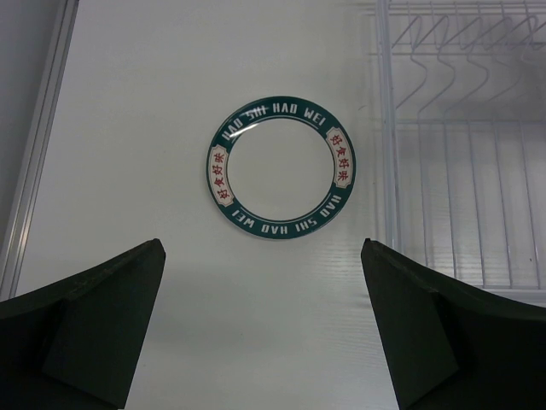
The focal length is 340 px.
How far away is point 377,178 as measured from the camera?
410 millimetres

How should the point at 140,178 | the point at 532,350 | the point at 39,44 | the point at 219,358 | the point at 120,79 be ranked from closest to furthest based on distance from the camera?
1. the point at 532,350
2. the point at 219,358
3. the point at 140,178
4. the point at 120,79
5. the point at 39,44

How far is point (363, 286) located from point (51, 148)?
435mm

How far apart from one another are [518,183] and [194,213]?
39.7 centimetres

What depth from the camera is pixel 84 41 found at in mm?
470

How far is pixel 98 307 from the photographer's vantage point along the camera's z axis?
9.3cm

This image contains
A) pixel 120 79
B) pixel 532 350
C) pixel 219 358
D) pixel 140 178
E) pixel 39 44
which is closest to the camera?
pixel 532 350

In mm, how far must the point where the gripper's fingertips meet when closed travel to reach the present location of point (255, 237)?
253

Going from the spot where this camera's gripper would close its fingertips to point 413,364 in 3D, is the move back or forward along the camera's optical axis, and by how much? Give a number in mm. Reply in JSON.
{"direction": "back", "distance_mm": 53}

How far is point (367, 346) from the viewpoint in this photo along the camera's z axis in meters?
0.37

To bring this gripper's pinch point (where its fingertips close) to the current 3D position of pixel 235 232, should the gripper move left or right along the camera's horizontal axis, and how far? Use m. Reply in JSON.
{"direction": "left", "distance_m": 0.043}

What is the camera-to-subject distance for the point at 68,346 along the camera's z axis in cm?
8.0

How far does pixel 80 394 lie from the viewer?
8.5 cm

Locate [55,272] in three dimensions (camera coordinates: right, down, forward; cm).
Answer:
(-26.9, 8.1, 40.3)

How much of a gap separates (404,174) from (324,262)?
147 millimetres

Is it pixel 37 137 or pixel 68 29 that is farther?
pixel 68 29

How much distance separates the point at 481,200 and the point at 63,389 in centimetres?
44.1

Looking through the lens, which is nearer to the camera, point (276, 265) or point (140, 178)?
point (276, 265)

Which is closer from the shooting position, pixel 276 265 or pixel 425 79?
pixel 276 265

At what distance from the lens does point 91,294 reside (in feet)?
0.29

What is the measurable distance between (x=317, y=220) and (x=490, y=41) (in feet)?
1.12

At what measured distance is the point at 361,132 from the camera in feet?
1.39

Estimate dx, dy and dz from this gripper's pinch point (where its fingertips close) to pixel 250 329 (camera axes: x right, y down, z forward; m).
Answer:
(-0.023, 0.122, 0.230)

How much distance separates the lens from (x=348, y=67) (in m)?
0.44

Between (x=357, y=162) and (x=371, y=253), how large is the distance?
296 millimetres

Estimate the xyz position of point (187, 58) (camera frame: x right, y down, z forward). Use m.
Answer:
(-0.122, -0.201, 0.456)

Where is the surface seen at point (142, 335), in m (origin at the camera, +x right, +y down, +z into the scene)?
(-0.051, 0.049, 0.125)
